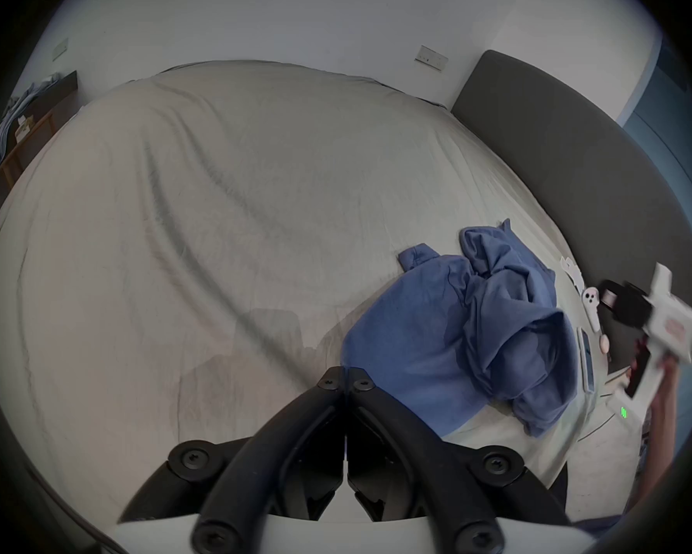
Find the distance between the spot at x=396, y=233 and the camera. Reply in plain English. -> The depth is 26.7 cm.
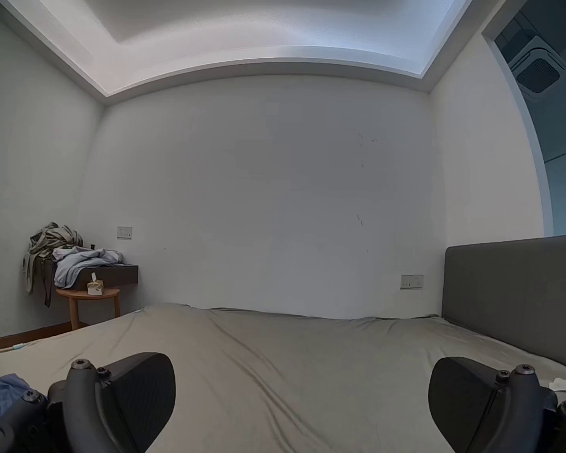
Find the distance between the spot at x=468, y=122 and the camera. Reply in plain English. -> The depth is 105.7 cm.
